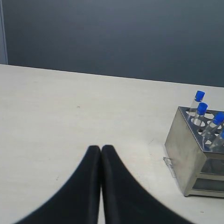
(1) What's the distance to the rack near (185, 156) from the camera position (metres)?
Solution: 0.372 m
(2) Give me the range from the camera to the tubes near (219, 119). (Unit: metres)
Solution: 0.362 m
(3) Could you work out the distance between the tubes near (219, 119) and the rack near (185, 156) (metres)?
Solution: 0.076 m
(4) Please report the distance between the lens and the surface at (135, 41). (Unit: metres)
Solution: 0.938 m
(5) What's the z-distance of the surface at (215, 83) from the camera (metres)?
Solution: 1.037 m
